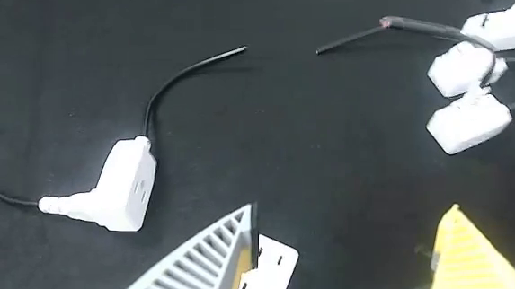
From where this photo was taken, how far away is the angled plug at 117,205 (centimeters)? 22.7 centimeters
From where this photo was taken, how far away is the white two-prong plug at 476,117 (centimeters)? 28.4 centimeters
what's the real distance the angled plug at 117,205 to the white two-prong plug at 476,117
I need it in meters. 0.239 meters
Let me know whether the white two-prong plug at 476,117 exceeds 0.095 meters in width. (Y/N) N
